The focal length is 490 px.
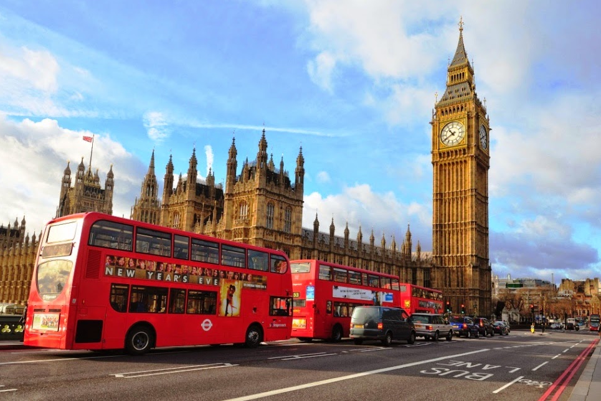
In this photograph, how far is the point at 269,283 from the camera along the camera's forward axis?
22186mm

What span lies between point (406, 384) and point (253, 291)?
34.4ft

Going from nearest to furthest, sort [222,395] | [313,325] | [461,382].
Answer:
[222,395]
[461,382]
[313,325]

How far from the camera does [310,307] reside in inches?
1038

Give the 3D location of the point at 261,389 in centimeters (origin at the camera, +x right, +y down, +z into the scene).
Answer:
(-82, 394, 1020)

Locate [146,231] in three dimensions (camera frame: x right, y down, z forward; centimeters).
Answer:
(-540, 108, 1710)

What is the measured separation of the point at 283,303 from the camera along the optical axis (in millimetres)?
22872

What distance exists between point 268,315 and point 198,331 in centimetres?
432

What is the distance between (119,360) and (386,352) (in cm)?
1078

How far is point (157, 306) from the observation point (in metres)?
17.0

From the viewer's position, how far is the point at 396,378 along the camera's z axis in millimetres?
12587

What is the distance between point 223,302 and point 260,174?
129 ft

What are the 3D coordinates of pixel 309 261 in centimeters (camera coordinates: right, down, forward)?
(52, 340, 2707)

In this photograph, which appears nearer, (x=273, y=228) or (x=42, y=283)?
(x=42, y=283)

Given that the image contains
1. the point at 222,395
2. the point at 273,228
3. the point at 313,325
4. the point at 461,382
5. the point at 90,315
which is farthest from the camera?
the point at 273,228

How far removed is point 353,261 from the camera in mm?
73358

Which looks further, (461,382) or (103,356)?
(103,356)

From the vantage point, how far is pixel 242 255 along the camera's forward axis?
20.8m

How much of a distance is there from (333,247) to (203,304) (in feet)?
168

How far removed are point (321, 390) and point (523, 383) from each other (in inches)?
241

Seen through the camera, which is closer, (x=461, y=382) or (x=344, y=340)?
(x=461, y=382)

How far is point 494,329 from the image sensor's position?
47310 millimetres

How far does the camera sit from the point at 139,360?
47.9ft
